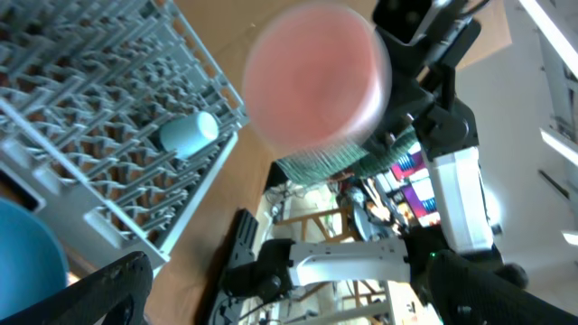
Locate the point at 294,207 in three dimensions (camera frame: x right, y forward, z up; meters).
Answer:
(0.034, 2.820, -0.423)

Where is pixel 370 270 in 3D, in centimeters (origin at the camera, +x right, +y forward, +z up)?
(13.0, 48.0, -17.6)

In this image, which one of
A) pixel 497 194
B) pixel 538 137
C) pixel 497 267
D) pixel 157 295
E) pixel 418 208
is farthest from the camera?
pixel 497 194

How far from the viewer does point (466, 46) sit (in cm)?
29.6

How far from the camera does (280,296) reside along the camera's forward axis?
1.657ft

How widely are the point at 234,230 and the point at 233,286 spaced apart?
0.16 metres

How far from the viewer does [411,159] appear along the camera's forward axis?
2.87 metres

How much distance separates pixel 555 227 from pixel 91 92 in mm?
5891

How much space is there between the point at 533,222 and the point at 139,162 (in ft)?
18.31

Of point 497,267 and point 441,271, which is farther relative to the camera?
point 497,267

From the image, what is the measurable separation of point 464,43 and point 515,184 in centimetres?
491.0

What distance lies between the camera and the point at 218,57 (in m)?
0.88

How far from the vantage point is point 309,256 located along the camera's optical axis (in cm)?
50.0

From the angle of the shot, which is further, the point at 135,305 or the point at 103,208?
the point at 103,208

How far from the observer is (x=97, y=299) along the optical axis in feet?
0.23

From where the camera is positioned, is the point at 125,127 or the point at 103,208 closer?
the point at 103,208

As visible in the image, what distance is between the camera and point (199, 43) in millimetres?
698

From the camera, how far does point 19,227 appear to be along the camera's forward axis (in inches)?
12.10

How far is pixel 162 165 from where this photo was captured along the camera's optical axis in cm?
54.9

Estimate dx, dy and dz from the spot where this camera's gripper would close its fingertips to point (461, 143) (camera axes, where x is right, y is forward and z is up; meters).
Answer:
(0.198, 0.242, 0.057)

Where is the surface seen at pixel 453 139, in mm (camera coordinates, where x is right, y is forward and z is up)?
(184, 330, 27)

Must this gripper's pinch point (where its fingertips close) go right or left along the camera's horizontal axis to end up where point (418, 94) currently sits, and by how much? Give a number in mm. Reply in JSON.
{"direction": "right", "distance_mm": 104}

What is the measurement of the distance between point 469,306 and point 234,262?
1.893 feet

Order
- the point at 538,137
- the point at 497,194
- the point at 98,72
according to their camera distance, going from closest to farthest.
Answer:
the point at 98,72, the point at 538,137, the point at 497,194

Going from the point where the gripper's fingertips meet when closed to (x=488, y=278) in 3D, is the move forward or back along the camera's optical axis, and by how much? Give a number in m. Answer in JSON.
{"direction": "back", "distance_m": 0.024}

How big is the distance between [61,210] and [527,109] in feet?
15.46

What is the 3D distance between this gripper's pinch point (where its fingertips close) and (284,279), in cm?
43.5
